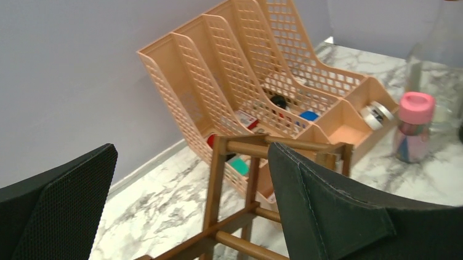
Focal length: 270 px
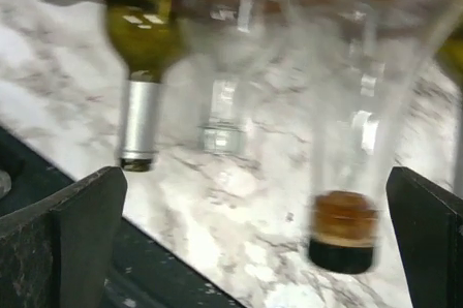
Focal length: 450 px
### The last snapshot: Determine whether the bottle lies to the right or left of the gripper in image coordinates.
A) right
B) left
B)

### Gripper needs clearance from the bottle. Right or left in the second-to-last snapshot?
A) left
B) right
A)

